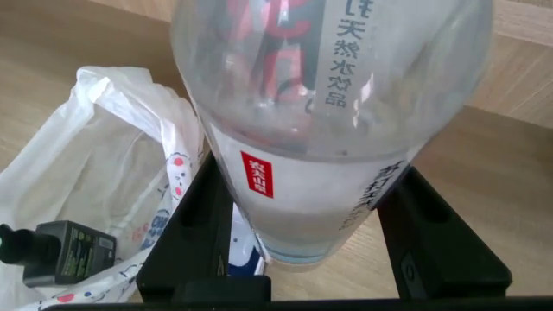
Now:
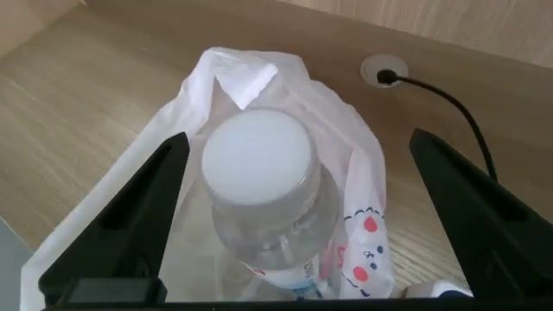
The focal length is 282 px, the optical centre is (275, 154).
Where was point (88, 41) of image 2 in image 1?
out of view
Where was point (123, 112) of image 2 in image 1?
[24, 113]
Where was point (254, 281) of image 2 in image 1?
[128, 210]
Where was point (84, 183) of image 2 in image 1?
out of view
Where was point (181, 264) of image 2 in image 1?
[78, 208]
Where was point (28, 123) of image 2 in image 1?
out of view
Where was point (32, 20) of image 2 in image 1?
out of view
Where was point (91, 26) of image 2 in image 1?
out of view
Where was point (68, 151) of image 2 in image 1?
out of view
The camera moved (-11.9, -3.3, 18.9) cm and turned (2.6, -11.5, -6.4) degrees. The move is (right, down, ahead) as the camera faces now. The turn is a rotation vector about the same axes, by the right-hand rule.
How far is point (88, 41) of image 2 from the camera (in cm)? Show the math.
Same point in image 1: out of view, so can't triangulate
Depth ~ 50.6 cm
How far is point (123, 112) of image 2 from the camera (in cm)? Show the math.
Same point in image 1: (24, 113)
Lens distortion: small
Without the rotation = (24, 113) rotated by (-2.6, 11.5, 6.4) degrees = (117, 110)
Parallax in x = 117 - 123 = -6 px, too small to triangulate
Depth ~ 39.6 cm
